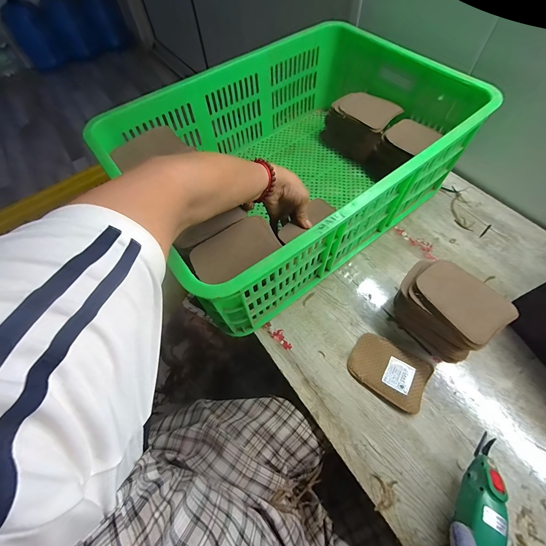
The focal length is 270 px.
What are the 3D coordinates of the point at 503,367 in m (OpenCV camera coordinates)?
(0.376, 0.154, 0.440)

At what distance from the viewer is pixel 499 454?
383mm

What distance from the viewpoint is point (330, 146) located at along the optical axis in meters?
0.711

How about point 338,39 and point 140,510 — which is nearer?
point 140,510

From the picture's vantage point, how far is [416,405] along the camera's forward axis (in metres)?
0.409

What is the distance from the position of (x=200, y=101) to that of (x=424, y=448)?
0.732m

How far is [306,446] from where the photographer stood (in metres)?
0.412

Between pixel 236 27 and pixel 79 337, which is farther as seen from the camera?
pixel 236 27

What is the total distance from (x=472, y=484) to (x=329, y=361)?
224mm

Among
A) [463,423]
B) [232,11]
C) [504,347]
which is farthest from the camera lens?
[232,11]

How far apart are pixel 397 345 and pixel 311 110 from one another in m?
0.680

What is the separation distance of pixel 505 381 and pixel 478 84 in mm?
506

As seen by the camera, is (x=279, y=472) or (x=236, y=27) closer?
(x=279, y=472)

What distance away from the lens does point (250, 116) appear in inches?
26.00

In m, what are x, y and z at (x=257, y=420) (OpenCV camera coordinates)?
(-0.025, 0.238, 0.435)

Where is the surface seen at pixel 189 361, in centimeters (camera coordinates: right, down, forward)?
(-30.9, 32.9, 100.3)

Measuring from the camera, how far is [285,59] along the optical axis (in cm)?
61.3

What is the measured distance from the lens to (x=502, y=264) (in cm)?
53.3

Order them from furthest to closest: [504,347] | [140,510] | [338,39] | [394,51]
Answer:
[338,39] → [394,51] → [504,347] → [140,510]

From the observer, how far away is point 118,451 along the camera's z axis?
0.137 metres

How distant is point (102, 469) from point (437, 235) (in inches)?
25.31

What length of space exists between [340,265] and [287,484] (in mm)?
374

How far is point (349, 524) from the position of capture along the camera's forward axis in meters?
0.420
